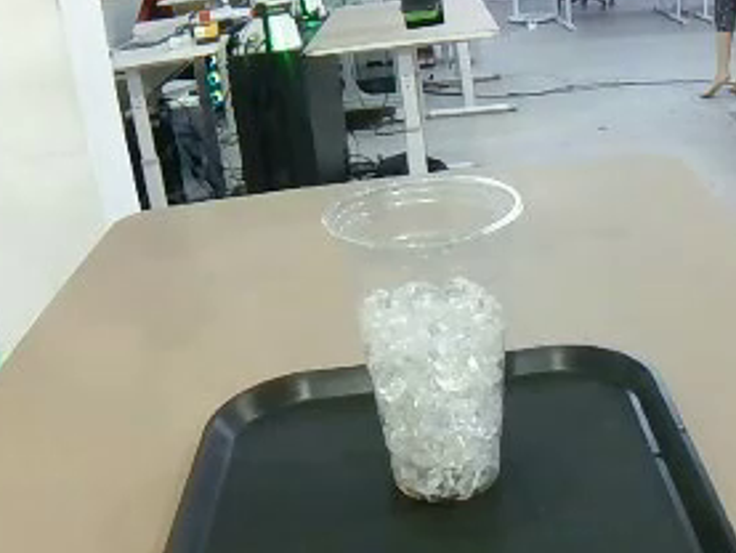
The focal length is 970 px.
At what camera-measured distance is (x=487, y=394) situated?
1.466 feet

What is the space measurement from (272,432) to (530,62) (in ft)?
16.81

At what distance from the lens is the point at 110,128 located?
2.04 meters

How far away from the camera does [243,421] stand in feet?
1.84

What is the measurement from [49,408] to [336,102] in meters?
2.73

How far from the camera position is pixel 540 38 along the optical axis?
5965mm

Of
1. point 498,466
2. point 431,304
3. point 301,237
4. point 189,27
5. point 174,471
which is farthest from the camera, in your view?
point 189,27

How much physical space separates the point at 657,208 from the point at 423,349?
441mm

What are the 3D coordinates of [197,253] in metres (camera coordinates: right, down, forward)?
(-0.154, -0.021, 0.863)

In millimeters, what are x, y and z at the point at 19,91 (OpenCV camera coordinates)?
(-707, -372, 1856)

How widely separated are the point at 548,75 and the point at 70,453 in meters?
4.88

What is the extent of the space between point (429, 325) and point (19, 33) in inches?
64.70

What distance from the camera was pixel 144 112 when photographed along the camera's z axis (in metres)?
3.16

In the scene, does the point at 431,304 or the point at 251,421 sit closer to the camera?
the point at 431,304

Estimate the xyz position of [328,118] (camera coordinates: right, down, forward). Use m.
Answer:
(-0.136, -0.520, 3.164)

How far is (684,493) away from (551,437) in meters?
0.09

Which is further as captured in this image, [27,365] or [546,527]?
[27,365]

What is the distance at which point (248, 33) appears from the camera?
118.29 inches

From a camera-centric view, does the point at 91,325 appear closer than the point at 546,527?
No

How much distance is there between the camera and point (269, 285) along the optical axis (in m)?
0.77

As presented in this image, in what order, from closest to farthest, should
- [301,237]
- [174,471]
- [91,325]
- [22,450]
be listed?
[174,471], [22,450], [91,325], [301,237]

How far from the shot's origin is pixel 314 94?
2982 millimetres

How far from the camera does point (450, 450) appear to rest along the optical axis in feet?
1.47
